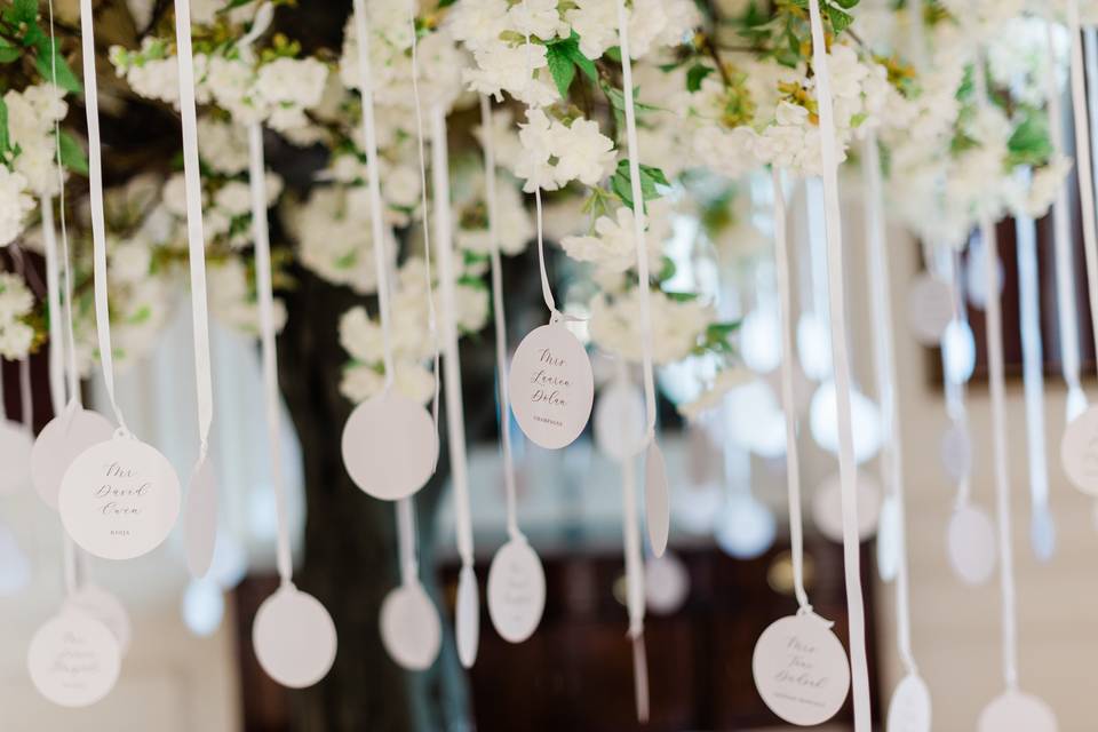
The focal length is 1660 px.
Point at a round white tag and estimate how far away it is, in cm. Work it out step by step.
Location: (119, 499)
Edges: (73, 540), (164, 456)
Span in pixels = sqrt((164 - 73)^2 + (540 - 456)^2) = 124 px
Real span: about 6.2 cm
Distance = focal length * real span / span in pixels = 1660 * 6.2 / 124 = 83.0 cm
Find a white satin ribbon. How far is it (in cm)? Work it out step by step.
Location: (996, 422)
Edges: (978, 56), (1010, 687)
Span in pixels = sqrt((1010 - 978)^2 + (687 - 56)^2) = 632 px
Real span: about 39.4 cm
Distance = focal length * real span / span in pixels = 1660 * 39.4 / 632 = 103.5 cm
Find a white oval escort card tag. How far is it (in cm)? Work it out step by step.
Location: (551, 386)
Edges: (549, 324), (554, 448)
Span in pixels = sqrt((554 - 549)^2 + (448 - 324)^2) = 124 px
Real span: about 6.3 cm
Distance = focal length * real span / span in pixels = 1660 * 6.3 / 124 = 84.3 cm
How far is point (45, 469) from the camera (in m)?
0.908
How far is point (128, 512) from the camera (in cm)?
83.5
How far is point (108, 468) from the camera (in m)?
0.833
